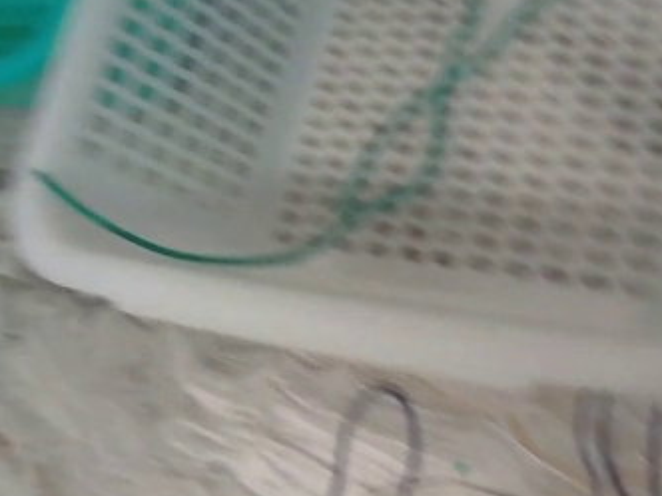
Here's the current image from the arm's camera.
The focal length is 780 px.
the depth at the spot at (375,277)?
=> 13.2 inches.
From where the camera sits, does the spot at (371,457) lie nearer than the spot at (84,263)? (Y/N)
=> N.
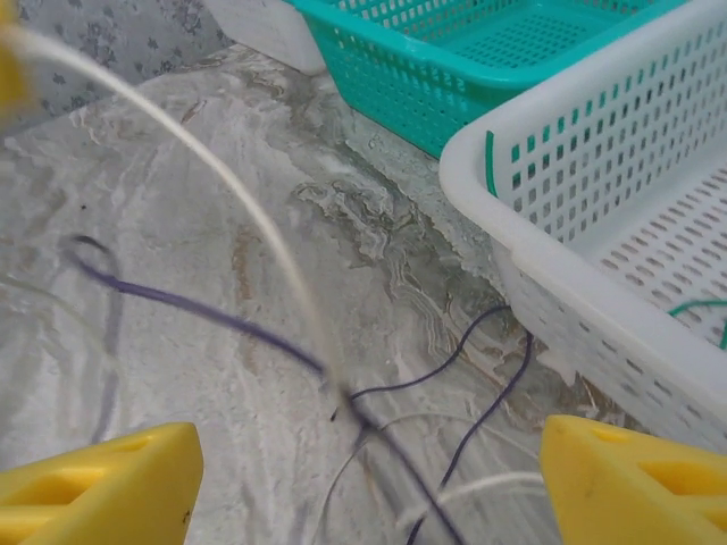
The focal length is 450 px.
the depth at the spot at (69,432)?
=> 9.2 inches.
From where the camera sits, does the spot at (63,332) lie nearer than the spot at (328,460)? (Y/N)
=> N.
